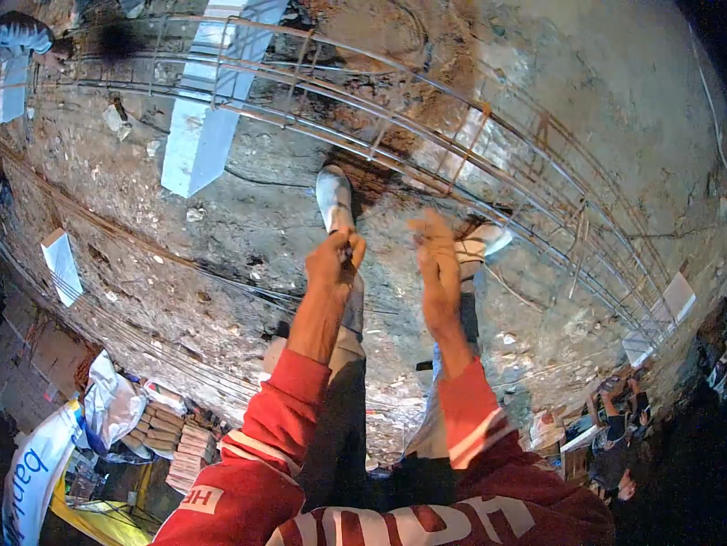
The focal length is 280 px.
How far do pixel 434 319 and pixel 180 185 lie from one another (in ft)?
2.272

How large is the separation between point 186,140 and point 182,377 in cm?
226.5

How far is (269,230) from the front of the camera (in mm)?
917

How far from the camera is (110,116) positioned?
605 millimetres

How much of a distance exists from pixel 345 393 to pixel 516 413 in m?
1.752

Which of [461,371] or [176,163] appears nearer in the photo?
[461,371]

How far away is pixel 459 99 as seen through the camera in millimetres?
629

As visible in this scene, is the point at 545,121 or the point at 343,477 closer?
the point at 343,477

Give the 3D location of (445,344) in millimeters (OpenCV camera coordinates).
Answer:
(116, 99, 370)

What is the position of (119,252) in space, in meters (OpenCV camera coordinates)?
(-1.312, -0.100, 1.078)

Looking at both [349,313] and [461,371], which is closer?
[461,371]

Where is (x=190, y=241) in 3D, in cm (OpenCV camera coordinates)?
(-71.5, -12.8, 99.6)

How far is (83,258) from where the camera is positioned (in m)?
1.158

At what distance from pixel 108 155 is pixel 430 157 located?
4.201 ft

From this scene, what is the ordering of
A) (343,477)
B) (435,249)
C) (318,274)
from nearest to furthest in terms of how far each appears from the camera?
(435,249), (318,274), (343,477)

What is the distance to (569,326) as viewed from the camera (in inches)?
43.22

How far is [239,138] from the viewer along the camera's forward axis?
70.2cm

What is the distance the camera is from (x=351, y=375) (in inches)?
20.54

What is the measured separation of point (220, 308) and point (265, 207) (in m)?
0.684

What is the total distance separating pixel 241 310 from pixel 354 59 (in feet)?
3.731

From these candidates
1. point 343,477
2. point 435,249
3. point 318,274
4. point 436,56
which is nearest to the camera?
point 435,249

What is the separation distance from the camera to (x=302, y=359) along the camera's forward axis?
339mm

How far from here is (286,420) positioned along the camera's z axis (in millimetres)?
299
